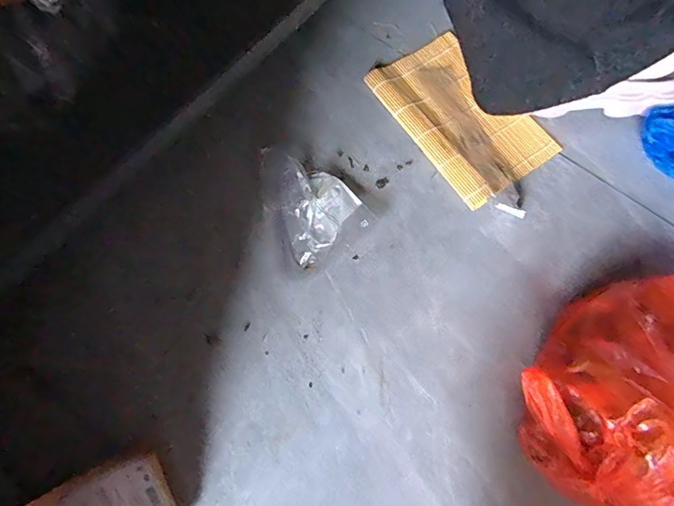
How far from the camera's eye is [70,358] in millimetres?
430

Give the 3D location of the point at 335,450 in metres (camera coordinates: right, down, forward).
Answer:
(-0.001, 0.205, 0.438)

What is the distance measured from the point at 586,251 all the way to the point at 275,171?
38.7 cm

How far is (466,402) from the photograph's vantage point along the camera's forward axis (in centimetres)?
45.3

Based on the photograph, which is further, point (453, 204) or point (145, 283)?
point (453, 204)

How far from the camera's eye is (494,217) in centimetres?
53.8

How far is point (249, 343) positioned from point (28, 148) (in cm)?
28.5

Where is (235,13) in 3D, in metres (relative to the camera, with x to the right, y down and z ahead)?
(-0.119, -0.280, 0.495)

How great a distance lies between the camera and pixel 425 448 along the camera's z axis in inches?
17.40

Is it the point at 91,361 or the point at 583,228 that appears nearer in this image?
the point at 91,361

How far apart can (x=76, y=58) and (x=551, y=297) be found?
21.50 inches

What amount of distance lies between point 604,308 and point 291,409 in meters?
0.35

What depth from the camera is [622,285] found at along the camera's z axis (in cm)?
47.1

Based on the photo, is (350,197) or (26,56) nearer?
(26,56)

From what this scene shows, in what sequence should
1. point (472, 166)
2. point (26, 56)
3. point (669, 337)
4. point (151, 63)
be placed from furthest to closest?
point (472, 166), point (151, 63), point (669, 337), point (26, 56)

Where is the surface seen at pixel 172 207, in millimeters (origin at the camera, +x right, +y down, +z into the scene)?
(-190, -53, 487)

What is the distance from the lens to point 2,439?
14.95 inches

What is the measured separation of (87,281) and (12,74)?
20.2 centimetres

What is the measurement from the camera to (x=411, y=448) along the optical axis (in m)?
0.44

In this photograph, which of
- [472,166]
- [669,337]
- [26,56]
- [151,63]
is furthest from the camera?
[472,166]

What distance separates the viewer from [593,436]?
0.38 m

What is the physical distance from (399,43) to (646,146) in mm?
346

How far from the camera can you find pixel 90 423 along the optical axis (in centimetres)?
42.2
